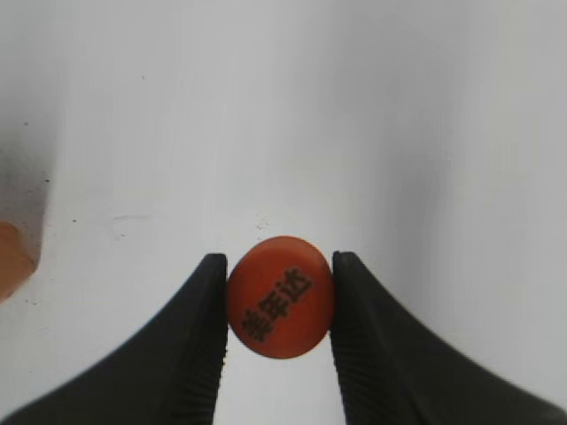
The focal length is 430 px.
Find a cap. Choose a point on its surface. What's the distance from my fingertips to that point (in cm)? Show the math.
Where the fingertips would meet: at (281, 287), depth ≈ 12.1 cm
Cap: at (281, 297), depth ≈ 10.8 cm
Forward = object depth − fingertip depth = 10.8 − 12.1 = -1.3 cm
Right of the fingertips ≈ 0.0 cm
Down from the fingertips ≈ 0.0 cm
Distance = √(forward² + right² + down²) = √((-1.3)² + 0.0² + 0.0²) = 1.3 cm
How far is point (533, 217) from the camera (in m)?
0.300
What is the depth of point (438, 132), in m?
0.302
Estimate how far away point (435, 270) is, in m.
0.304
